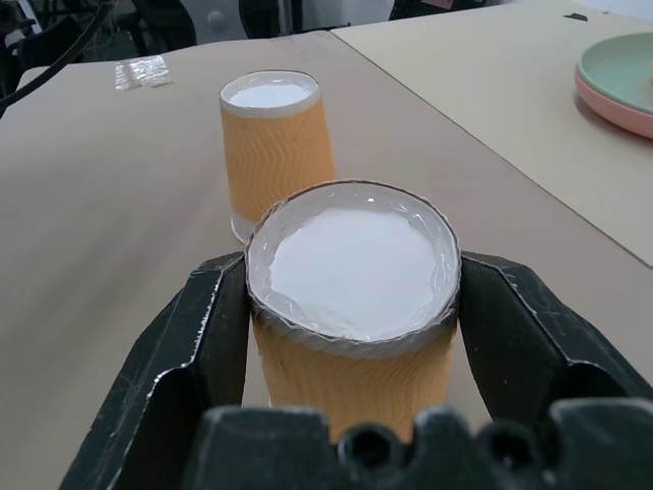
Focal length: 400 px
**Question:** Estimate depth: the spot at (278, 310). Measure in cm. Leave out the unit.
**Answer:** 8.9

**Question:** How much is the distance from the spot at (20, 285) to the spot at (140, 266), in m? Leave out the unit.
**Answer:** 0.066

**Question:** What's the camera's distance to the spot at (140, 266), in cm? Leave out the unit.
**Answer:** 23.6

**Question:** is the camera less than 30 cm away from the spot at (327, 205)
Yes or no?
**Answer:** Yes

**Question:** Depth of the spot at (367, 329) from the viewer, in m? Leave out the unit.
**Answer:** 0.084

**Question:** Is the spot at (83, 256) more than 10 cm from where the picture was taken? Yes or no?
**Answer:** Yes

